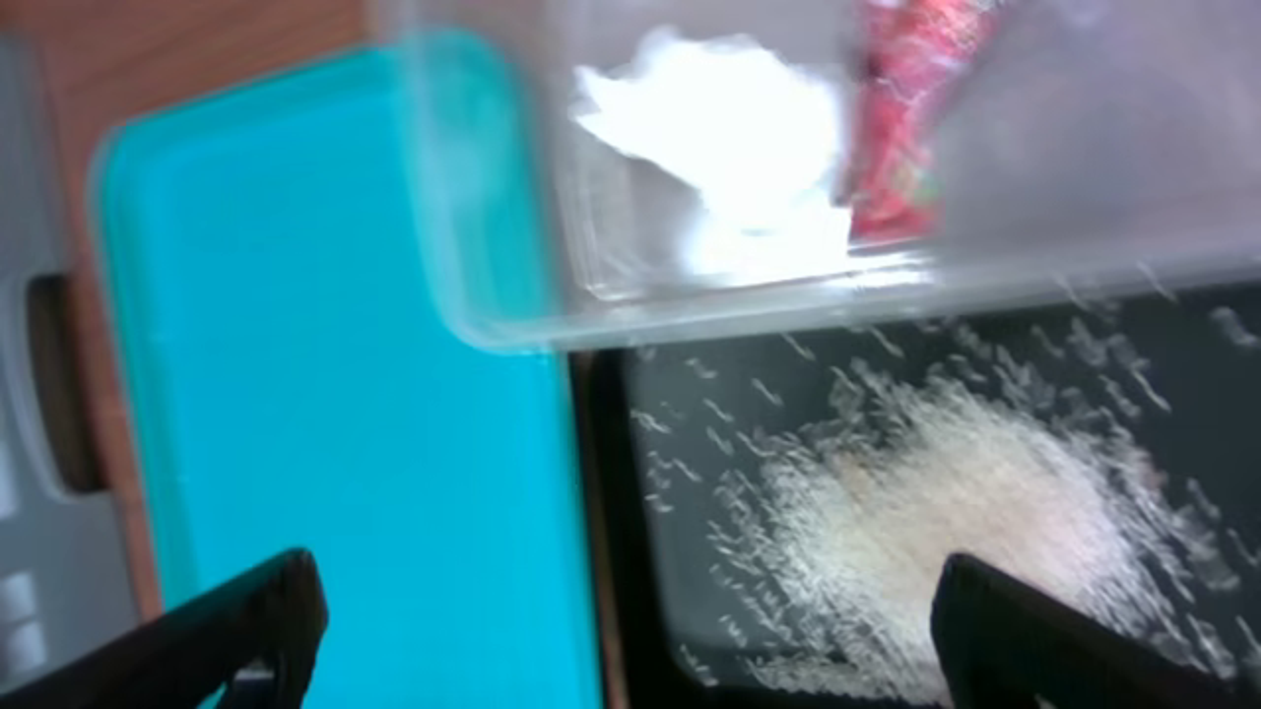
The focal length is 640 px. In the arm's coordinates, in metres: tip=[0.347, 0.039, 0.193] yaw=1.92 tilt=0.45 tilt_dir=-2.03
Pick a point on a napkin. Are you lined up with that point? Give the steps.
Napkin: pixel (720, 127)
Spot straight below the gripper: (768, 387)
Gap right in the picture ≈ -0.021 m
Gap up in the picture ≈ 0.109 m
Picture right, in the arm's axes = (cos(yaw), sin(yaw)) = (cos(1.92), sin(1.92)) = (-0.342, 0.940)
Picture up, in the arm's axes = (-sin(yaw), cos(yaw)) = (-0.940, -0.342)
Move = gap right × picture right + gap up × picture up = -0.021 × (-0.342, 0.940) + 0.109 × (-0.940, -0.342) = (-0.095, -0.057) m
Goal = tip + move = (0.347, 0.039) + (-0.095, -0.057) = (0.252, -0.018) m
Length of the move = √((-0.095)² + (-0.057)²) = 0.111 m
Lined up (within 0.02 m)? 0.111 ≥ 0.02, so no
